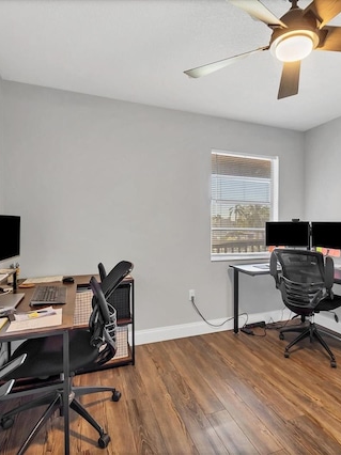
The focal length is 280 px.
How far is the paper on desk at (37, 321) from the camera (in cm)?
144.0
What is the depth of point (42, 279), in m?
2.504
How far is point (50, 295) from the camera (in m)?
1.905
